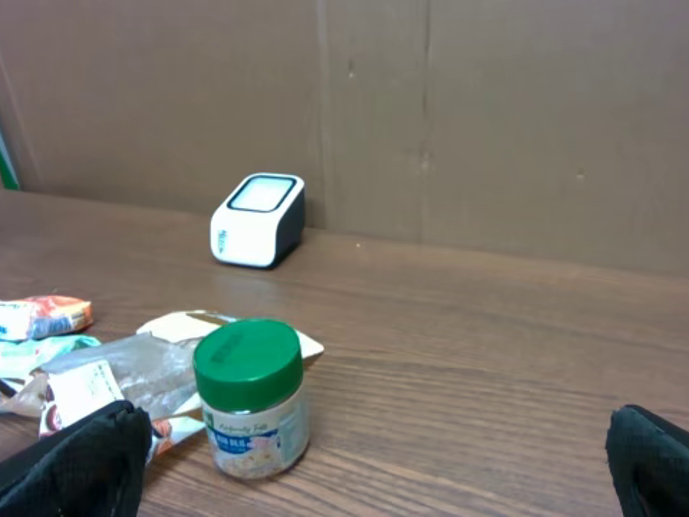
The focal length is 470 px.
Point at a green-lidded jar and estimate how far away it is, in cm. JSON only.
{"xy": [246, 354], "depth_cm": 28.7}
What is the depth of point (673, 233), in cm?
54.9
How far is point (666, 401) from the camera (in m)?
0.37
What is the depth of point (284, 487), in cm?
29.8
